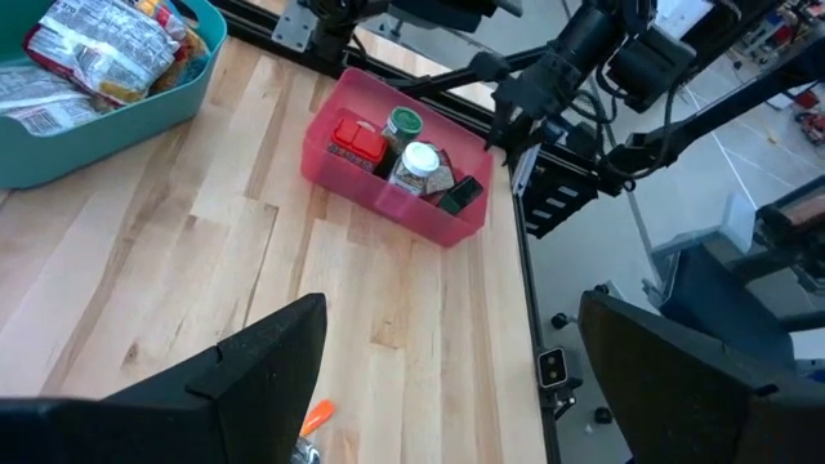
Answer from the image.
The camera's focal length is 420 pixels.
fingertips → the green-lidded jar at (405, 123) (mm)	444
